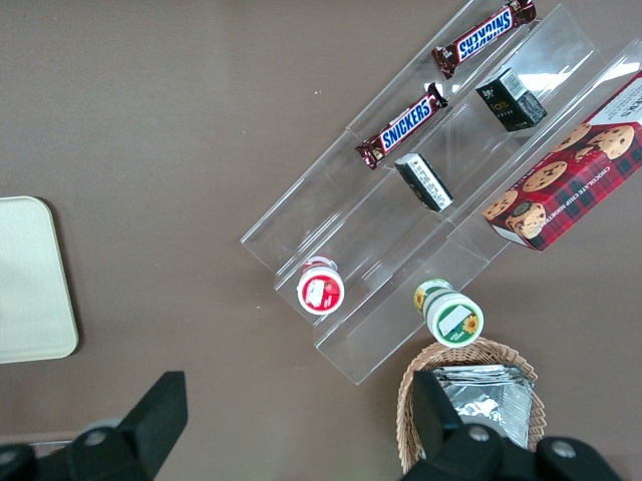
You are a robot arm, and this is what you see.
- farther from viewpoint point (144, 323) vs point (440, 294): Point (144, 323).
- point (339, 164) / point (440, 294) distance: 27 centimetres.
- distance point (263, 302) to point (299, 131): 27 centimetres.
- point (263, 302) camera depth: 62 centimetres.
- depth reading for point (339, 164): 59 centimetres.
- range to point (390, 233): 61 centimetres.
